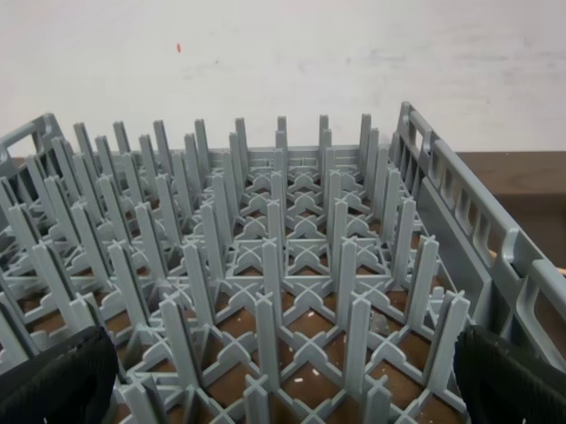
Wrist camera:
[INFO] deeper object, the spot at (142, 383) vs the spot at (219, 191): the spot at (219, 191)
[INFO] nearer item, the spot at (33, 163) vs the spot at (186, 396): the spot at (186, 396)
[INFO] closest to lens, the spot at (420, 31) or the spot at (236, 313): the spot at (236, 313)
[INFO] range the spot at (236, 313) to the spot at (65, 157): 14 inches
